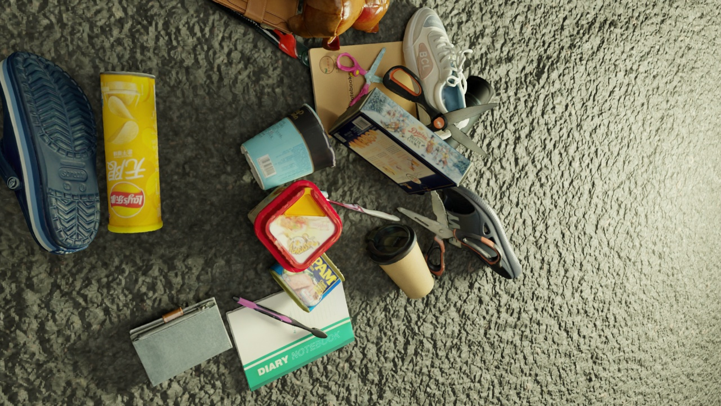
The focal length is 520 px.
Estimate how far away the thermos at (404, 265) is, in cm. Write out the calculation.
Edges: (384, 224), (414, 299)
Actual span parallel to the image plane: about 14.7 cm
Span in pixels = sqrt((414 - 384)^2 + (299 - 224)^2) = 81 px
Depth = focal length * actual span / span in pixels = 520 * 14.7 / 81 = 94.4 cm
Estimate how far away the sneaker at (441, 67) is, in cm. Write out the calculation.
Edges: (403, 38), (466, 106)
Actual span parallel to the image plane: about 15.8 cm
Span in pixels = sqrt((466 - 403)^2 + (106 - 38)^2) = 93 px
Depth = focal length * actual span / span in pixels = 520 * 15.8 / 93 = 88.3 cm
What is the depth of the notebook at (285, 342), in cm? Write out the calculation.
Edges: (237, 351), (347, 308)
Actual span parallel to the image plane: about 20.7 cm
Span in pixels = sqrt((347 - 237)^2 + (351 - 308)^2) = 118 px
Depth = focal length * actual span / span in pixels = 520 * 20.7 / 118 = 91.2 cm
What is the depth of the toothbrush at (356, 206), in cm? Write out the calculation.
Edges: (322, 194), (399, 221)
Actual span parallel to the image plane: about 14.5 cm
Span in pixels = sqrt((399 - 322)^2 + (221 - 194)^2) = 82 px
Depth = focal length * actual span / span in pixels = 520 * 14.5 / 82 = 92.0 cm
